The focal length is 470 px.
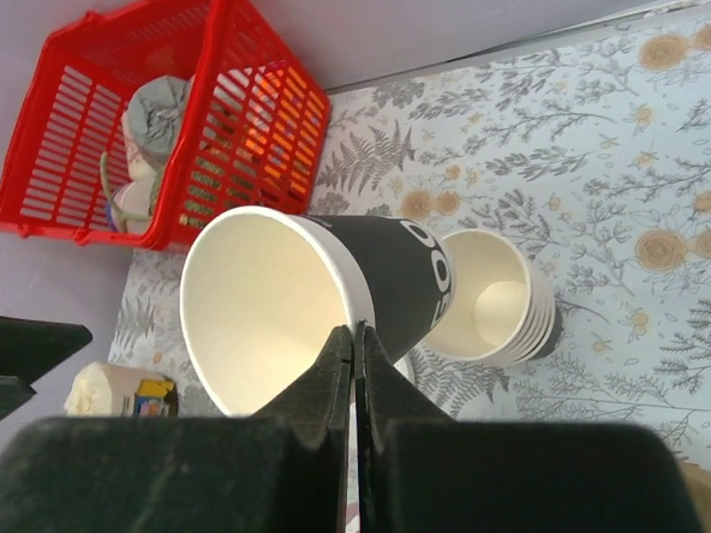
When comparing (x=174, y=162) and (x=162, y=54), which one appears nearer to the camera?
(x=174, y=162)

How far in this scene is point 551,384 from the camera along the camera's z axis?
0.445 metres

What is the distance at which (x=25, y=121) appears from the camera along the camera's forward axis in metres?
0.715

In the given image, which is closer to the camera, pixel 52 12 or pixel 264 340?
pixel 264 340

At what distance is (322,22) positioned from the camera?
0.591 metres

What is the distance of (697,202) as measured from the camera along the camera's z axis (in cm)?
41.6

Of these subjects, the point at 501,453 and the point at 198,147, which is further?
the point at 198,147

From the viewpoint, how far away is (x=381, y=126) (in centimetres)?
64.0

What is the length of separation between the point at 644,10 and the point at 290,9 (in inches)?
15.41

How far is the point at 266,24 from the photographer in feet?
1.826

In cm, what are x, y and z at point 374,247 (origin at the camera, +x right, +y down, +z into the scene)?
(0.7, -0.7, 17.0)

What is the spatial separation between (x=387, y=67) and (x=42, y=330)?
0.527 metres

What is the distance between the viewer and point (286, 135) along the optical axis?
0.635 m

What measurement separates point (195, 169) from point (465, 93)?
333 millimetres

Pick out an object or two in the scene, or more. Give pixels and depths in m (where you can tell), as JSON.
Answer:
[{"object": "red basket", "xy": [119, 126]}, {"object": "single dark paper cup", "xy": [323, 288], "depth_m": 0.221}]

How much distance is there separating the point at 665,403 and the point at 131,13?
2.431 feet

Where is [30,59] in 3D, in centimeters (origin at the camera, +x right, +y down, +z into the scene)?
(-54.3, -34.6, 79.1)

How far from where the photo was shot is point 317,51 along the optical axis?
0.646 metres
